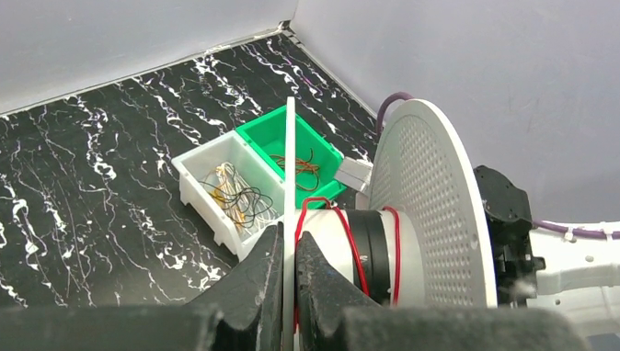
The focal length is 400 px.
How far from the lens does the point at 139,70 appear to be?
30.70 inches

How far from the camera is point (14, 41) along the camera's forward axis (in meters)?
0.60

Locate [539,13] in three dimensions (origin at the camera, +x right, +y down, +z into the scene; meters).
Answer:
(0.352, -0.249, 0.627)

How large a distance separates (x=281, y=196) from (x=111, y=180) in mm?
273

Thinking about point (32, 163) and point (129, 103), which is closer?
point (32, 163)

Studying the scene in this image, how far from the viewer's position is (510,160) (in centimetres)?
75.2

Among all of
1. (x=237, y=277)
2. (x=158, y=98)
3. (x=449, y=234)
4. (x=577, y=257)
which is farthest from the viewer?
(x=158, y=98)

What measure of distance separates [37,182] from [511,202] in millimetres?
638

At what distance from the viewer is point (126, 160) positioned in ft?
2.15

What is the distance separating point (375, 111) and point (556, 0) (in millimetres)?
411

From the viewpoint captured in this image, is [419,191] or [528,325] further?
[419,191]

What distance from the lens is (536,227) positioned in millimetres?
405

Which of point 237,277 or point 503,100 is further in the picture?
point 503,100

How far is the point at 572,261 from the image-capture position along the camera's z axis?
381 mm

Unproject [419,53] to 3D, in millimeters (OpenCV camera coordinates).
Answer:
(216, -241, 805)

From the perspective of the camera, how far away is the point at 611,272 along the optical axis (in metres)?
0.38

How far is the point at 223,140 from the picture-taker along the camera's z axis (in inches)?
25.23

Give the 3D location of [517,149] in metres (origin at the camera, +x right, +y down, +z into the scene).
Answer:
(0.377, -0.047, 0.735)

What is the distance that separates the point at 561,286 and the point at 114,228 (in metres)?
0.57

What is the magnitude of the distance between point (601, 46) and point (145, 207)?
0.72 m

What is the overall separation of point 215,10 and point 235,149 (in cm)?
35.6

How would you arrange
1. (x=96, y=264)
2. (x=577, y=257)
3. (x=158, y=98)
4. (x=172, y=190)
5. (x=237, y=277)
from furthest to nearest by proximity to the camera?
(x=158, y=98)
(x=172, y=190)
(x=96, y=264)
(x=577, y=257)
(x=237, y=277)

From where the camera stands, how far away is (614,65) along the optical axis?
586 mm
